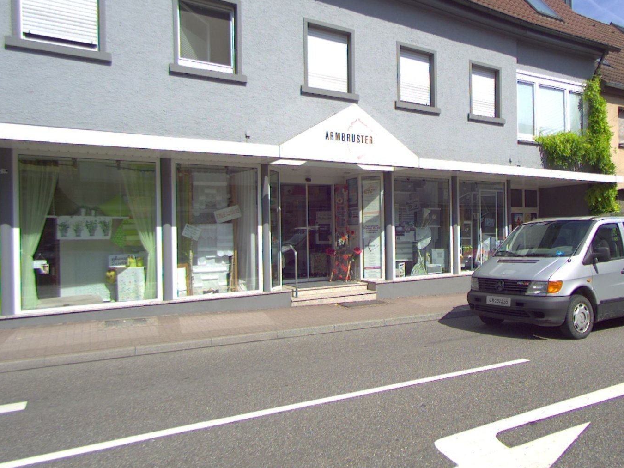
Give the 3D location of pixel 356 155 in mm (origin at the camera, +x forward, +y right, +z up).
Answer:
(8870, 879, 1482)

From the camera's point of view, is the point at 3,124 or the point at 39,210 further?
the point at 39,210

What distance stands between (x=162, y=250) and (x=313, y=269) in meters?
4.83

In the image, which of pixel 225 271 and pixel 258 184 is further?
pixel 225 271

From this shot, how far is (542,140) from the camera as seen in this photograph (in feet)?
41.0

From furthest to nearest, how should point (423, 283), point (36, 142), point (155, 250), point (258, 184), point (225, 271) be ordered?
1. point (423, 283)
2. point (225, 271)
3. point (258, 184)
4. point (155, 250)
5. point (36, 142)

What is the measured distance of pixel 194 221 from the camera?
8981 mm

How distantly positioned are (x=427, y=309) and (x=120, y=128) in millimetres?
6157

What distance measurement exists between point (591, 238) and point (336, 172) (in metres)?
5.91

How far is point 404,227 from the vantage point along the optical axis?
450 inches

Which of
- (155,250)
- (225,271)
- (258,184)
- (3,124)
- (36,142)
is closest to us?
(3,124)

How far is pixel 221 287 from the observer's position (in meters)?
8.74

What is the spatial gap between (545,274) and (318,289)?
469 centimetres

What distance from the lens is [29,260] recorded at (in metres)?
7.55

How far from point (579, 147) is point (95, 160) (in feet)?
40.7

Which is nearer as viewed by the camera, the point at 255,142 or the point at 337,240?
the point at 255,142

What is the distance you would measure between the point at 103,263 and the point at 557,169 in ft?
36.1

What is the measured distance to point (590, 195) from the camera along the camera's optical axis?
1324cm

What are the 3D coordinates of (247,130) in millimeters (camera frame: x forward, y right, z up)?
(8755, -1203, 1873)

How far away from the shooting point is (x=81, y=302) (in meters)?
7.69

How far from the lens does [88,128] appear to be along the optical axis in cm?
686

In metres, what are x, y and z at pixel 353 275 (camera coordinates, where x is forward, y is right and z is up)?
(10.84, 1.00, -0.96)

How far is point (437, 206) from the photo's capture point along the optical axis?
1208cm
